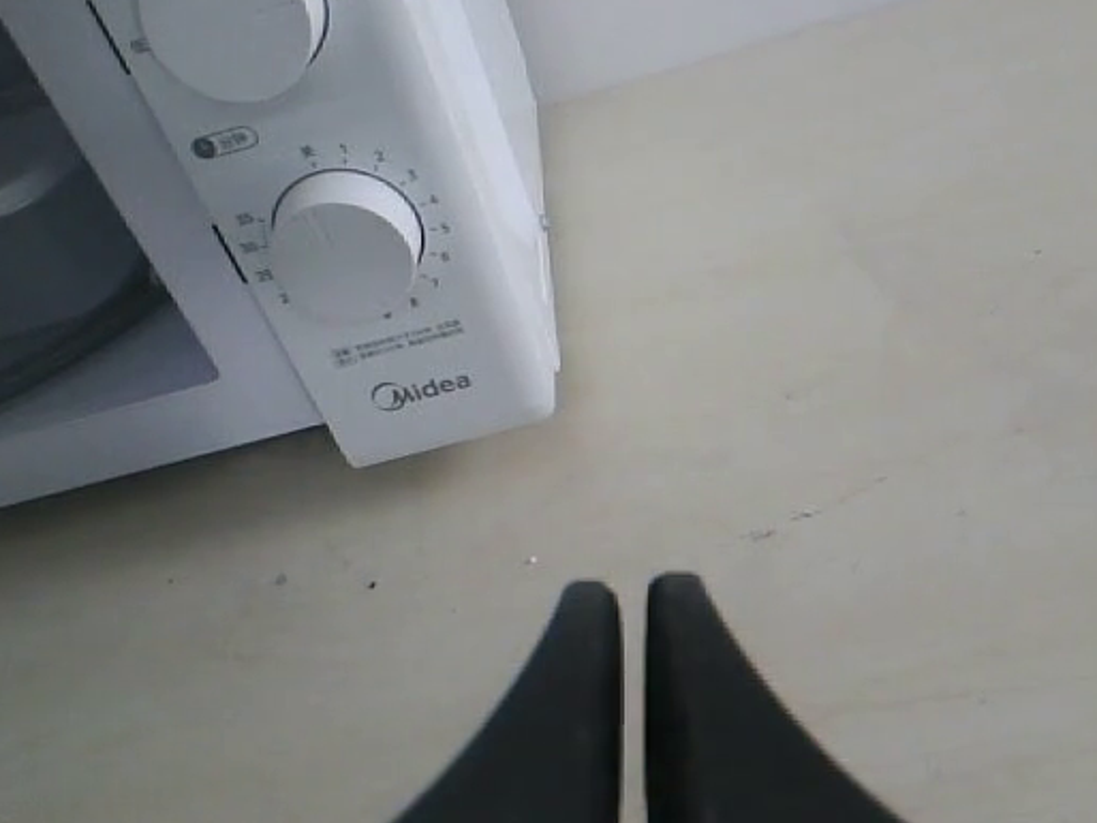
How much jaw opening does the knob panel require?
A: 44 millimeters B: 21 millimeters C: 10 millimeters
A
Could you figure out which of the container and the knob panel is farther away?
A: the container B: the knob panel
A
